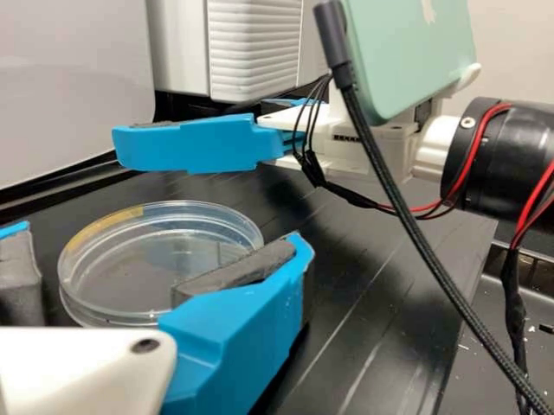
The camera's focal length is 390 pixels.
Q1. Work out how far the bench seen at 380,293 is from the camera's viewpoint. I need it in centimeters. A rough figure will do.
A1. Around 19 centimeters.

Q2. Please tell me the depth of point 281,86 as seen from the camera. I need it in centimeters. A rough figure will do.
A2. Around 43 centimeters.

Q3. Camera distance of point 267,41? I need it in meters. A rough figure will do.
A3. Around 0.37 meters.

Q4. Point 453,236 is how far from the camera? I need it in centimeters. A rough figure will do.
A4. Around 25 centimeters.

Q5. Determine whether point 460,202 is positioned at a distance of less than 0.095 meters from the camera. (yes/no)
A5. No.

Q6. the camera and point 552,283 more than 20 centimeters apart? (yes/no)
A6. Yes.

